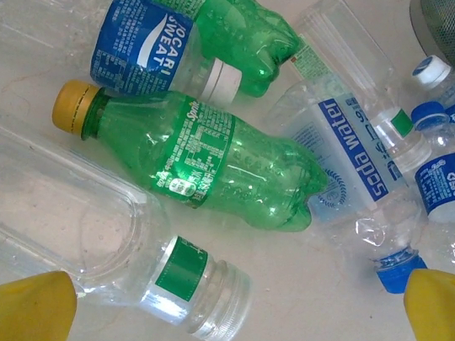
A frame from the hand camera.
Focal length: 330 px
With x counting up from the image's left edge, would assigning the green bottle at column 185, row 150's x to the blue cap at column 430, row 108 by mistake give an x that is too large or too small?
Too small.
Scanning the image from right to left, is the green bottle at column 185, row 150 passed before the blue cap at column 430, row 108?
No.
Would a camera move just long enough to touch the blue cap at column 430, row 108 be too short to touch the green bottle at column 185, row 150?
No.
